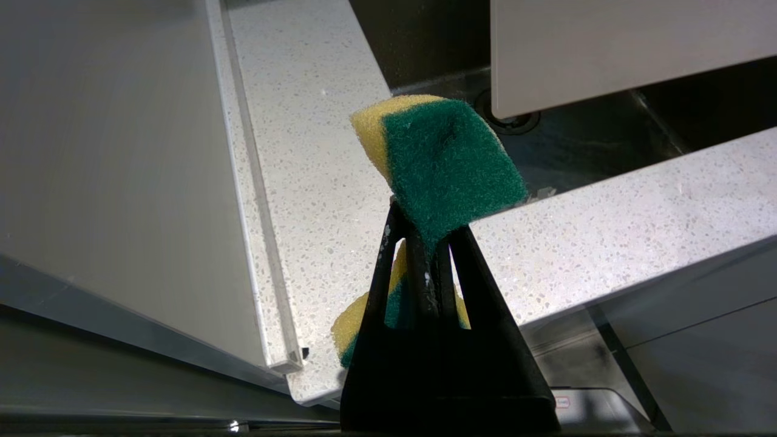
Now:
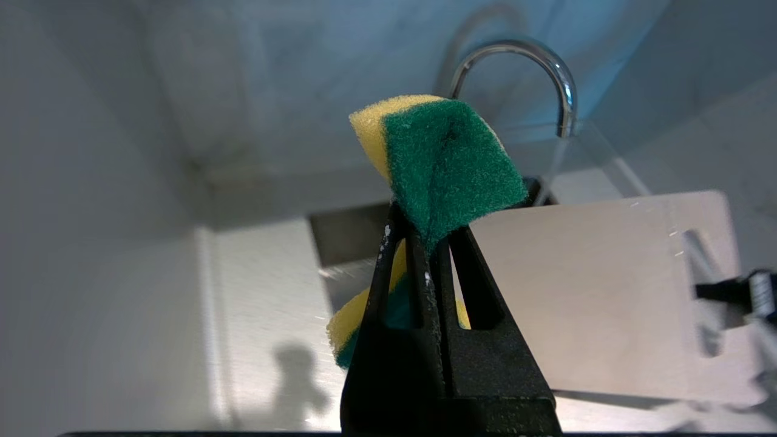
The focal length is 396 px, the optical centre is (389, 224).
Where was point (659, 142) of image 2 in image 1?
out of view
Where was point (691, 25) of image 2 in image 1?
out of view
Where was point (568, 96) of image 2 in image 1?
out of view
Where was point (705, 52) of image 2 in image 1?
out of view
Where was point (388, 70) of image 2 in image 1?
out of view
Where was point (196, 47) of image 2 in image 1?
out of view
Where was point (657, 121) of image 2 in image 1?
out of view
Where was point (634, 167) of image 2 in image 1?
out of view
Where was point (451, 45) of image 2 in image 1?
out of view
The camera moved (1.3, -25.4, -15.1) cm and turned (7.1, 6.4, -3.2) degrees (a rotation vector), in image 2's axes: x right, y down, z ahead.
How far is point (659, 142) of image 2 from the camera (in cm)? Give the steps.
Match in image 1: out of view, so can't triangulate
Estimated depth ≈ 74.5 cm
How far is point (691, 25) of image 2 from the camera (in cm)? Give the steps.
Match in image 1: out of view, so can't triangulate
Estimated depth ≈ 65.3 cm
